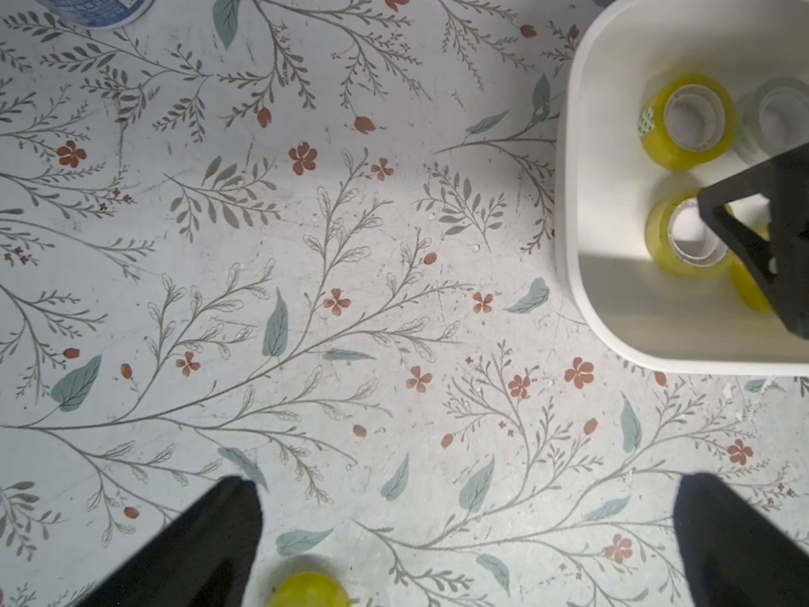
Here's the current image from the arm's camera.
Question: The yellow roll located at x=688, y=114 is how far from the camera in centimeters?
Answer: 25.4

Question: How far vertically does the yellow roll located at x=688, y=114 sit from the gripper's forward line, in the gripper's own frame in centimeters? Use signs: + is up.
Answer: +3.7

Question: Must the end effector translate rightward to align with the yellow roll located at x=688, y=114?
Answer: yes

